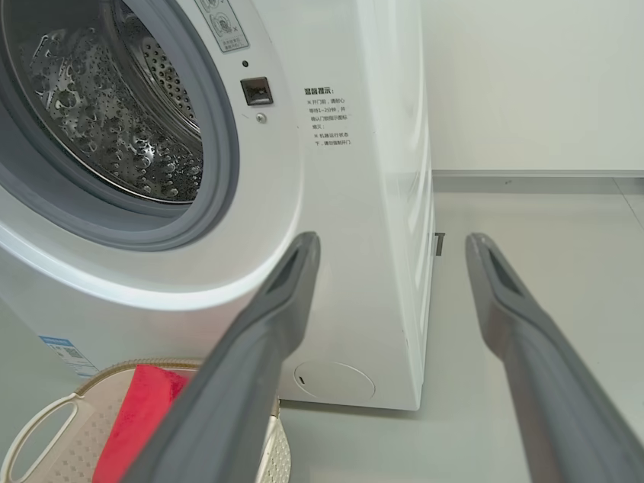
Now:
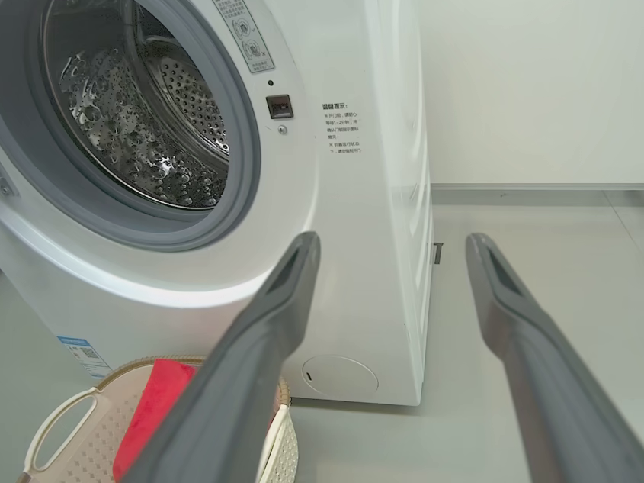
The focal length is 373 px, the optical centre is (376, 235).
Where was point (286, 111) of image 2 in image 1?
[264, 96]
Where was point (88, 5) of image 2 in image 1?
out of view
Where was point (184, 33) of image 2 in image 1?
[143, 6]
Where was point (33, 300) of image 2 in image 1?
[11, 299]
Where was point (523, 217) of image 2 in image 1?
[528, 205]
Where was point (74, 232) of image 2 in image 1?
[45, 229]
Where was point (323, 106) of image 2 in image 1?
[305, 91]
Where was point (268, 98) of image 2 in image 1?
[243, 82]
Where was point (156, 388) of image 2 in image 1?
[137, 395]
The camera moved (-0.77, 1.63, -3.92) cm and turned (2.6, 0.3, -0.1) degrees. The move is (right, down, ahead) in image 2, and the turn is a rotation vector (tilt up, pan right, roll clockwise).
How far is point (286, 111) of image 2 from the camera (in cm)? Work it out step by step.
Match in image 1: (264, 96)
Lens distortion: small
With the camera's turn undone = (264, 96) rotated by (-2.6, -0.3, 0.1) degrees = (264, 115)
Shift in x = 264 − 286 = -22 px
Pixels from centre = 264 − 376 = -112 px
Depth = (focal length × move right − pixels from centre × move ahead) / shift = (373 × (-0.77) − (-112) × (-3.92)) / (-22) = (-287.21 − 439.04) / (-22) = -726.25 / (-22) = 33.0 cm
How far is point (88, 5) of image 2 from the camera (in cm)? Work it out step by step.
Match in image 1: out of view, so can't triangulate
Depth ≈ 51.0 cm
